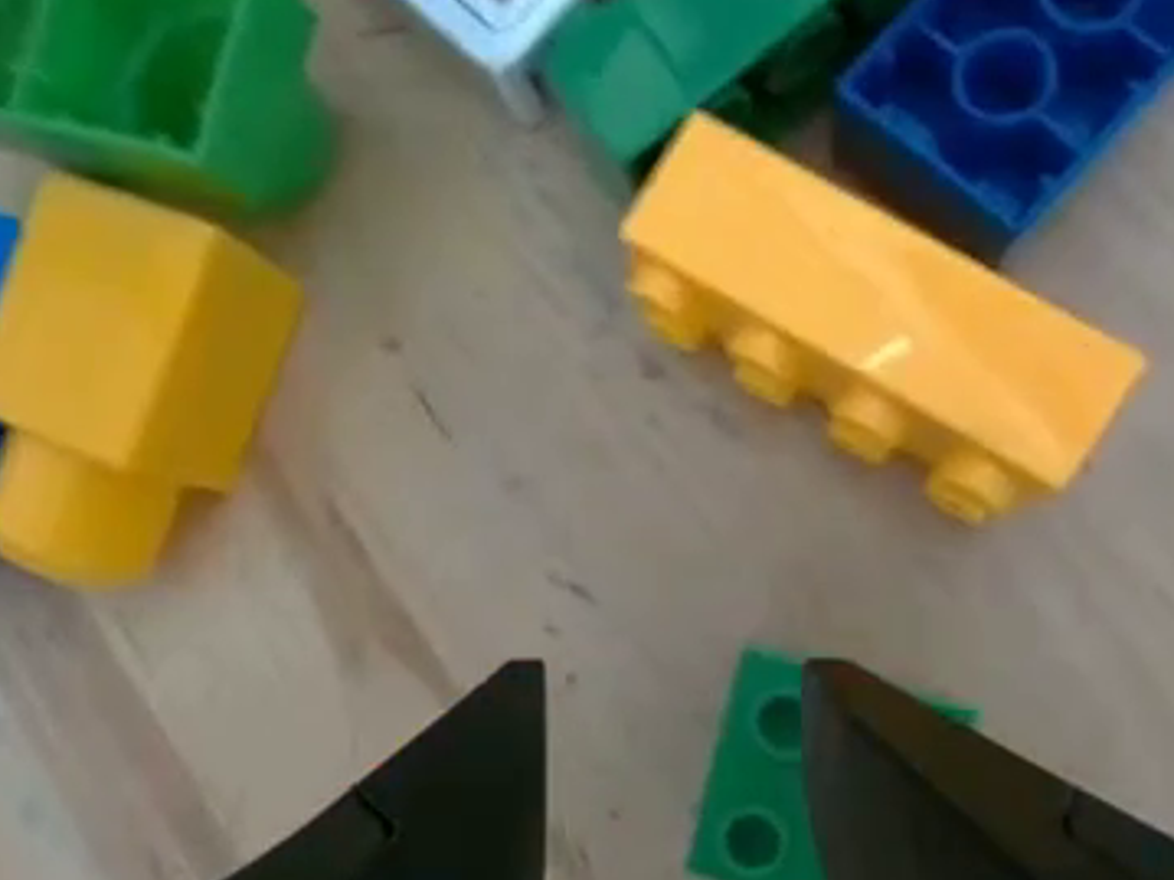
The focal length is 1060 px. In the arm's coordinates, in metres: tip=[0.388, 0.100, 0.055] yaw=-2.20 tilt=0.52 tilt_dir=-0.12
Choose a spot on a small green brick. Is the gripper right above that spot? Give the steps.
Small green brick: at (773, 786)
Going straight down, the gripper lands at: (720, 677)
Offset right in the picture ≈ 0.007 m
Offset up in the picture ≈ -0.013 m
Picture right, in the arm's axes = (cos(yaw), sin(yaw)) = (cos(-2.20), sin(-2.20)) = (-0.589, -0.808)
Picture up, in the arm's axes = (-sin(yaw), cos(yaw)) = (0.808, -0.589)
Move = offset right · picture right + offset up · picture up = 0.007 · (-0.589, -0.808) + (-0.013) · (0.808, -0.589) = (-0.015, 0.002) m
Goal = tip + move = (0.388, 0.100) + (-0.015, 0.002) = (0.373, 0.102) m
Distance to move = √((-0.015)² + 0.002²) = 0.015 m
Lined up (within 0.02 m)? 0.015 < 0.02, so yes
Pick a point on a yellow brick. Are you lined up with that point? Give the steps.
Yellow brick: at (878, 302)
Going straight down, the gripper lands at: (720, 677)
Offset right in the picture ≈ 0.021 m
Offset up in the picture ≈ 0.048 m
Picture right, in the arm's axes = (cos(yaw), sin(yaw)) = (cos(-2.20), sin(-2.20)) = (-0.589, -0.808)
Picture up, in the arm's axes = (-sin(yaw), cos(yaw)) = (0.808, -0.589)
Move = offset right · picture right + offset up · picture up = 0.021 · (-0.589, -0.808) + 0.048 · (0.808, -0.589) = (0.026, -0.045) m
Goal = tip + move = (0.388, 0.100) + (0.026, -0.045) = (0.414, 0.055) m
Distance to move = √(0.026² + (-0.045)²) = 0.052 m
Lined up (within 0.02 m)? 0.052 ≥ 0.02, so no
